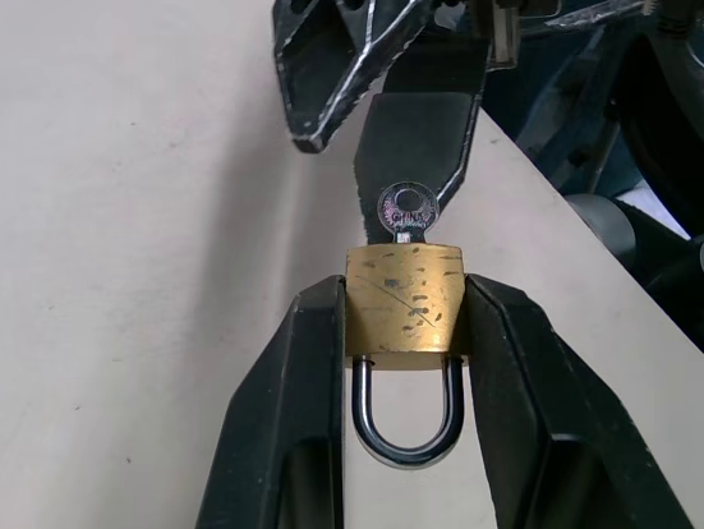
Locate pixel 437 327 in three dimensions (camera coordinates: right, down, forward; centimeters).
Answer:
(1.6, 1.2, 9.3)

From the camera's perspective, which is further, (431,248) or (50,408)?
(50,408)

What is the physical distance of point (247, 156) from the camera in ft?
0.73

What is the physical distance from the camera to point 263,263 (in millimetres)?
194

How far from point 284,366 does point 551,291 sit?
0.16 meters

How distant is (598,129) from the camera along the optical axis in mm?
591

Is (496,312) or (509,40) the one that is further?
(509,40)

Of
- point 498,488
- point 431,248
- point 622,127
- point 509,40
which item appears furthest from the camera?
point 622,127

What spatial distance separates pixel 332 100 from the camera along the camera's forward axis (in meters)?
0.08

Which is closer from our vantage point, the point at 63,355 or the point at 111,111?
the point at 63,355

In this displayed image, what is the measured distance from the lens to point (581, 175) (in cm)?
63.4

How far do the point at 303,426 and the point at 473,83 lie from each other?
0.09m

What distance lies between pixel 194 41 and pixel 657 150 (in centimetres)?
38.1

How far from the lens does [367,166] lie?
0.12 meters

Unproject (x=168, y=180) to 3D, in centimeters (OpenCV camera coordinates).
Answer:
(-7.6, -3.5, 20.9)

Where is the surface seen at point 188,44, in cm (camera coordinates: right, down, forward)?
(-8.5, -11.5, 26.2)

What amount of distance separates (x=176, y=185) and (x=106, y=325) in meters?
0.07

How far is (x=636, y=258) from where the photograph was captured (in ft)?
1.19

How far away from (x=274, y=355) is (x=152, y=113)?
0.19m

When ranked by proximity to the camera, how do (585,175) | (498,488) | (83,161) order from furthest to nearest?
(585,175) → (83,161) → (498,488)

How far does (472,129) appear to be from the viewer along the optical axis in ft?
0.37

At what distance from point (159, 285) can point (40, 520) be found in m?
0.08

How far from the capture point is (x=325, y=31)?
0.272 ft
